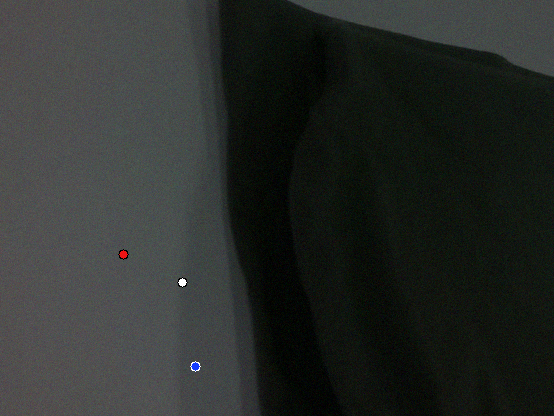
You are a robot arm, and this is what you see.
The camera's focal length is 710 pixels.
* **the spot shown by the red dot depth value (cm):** 20.9
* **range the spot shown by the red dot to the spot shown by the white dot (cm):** 2.0
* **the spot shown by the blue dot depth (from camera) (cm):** 20.3
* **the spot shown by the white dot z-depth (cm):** 21.3
